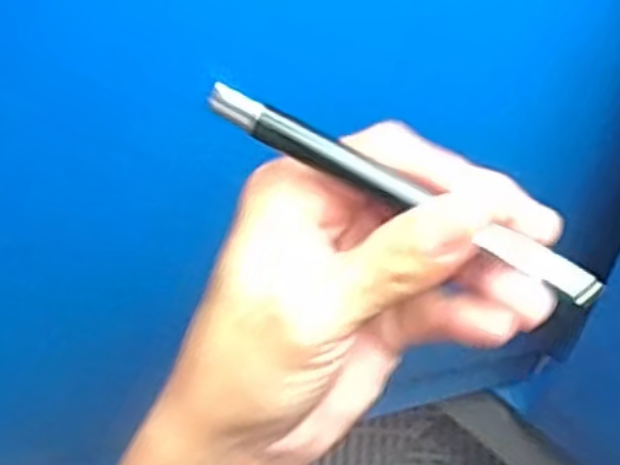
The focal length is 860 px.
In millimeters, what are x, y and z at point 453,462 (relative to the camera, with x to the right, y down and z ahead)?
(159, 254, 959)

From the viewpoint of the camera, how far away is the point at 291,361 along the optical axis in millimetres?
239

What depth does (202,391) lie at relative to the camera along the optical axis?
0.839ft

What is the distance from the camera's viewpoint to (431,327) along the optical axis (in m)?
0.256

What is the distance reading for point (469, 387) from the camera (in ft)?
2.355

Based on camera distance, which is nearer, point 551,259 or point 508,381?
point 551,259

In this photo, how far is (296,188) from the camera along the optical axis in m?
0.262

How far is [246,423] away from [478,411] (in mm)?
519

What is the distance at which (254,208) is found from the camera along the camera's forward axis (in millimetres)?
264

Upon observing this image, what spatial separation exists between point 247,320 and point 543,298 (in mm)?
82

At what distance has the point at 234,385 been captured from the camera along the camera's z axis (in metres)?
0.249

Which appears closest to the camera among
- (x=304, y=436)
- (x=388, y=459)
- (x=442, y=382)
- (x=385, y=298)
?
(x=385, y=298)

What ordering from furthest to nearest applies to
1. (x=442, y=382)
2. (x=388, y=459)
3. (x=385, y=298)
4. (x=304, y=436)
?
1. (x=388, y=459)
2. (x=442, y=382)
3. (x=304, y=436)
4. (x=385, y=298)

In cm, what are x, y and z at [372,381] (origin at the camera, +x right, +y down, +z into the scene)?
(2.0, 4.8, 28.1)

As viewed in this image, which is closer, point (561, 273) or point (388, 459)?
point (561, 273)

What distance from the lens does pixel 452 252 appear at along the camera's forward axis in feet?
0.753

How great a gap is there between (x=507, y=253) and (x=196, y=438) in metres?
0.107

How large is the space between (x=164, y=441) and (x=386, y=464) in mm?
725

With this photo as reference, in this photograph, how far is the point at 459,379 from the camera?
70.4 cm

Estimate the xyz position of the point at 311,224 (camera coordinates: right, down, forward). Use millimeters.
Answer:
(0, -2, 258)

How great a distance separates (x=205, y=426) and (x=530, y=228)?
111 millimetres

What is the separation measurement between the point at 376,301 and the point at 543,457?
54.8cm

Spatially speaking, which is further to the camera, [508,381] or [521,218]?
[508,381]
